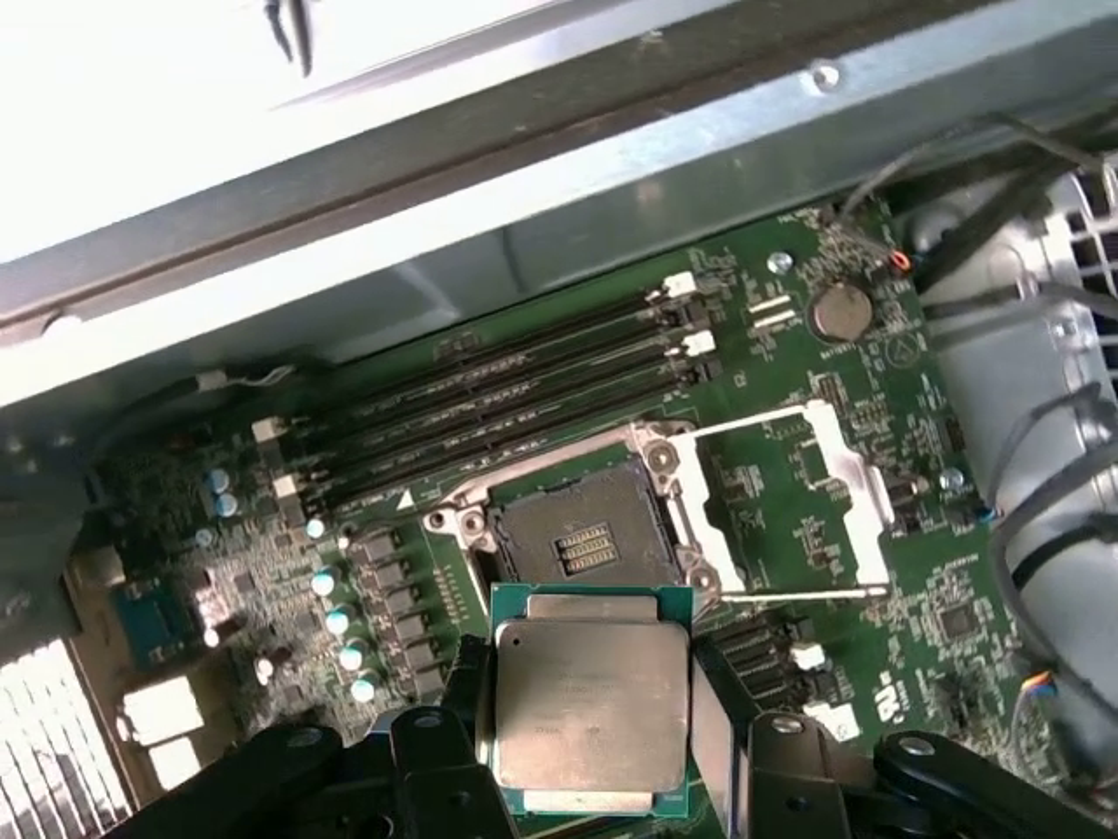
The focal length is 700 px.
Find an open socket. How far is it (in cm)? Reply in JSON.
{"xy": [577, 537], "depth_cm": 25.2}
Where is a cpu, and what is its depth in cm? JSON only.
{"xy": [593, 701], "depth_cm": 14.9}
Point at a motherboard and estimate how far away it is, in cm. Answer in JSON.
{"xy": [786, 439], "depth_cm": 25.3}
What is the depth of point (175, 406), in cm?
22.0
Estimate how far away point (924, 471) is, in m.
0.254
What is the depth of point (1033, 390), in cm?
26.7
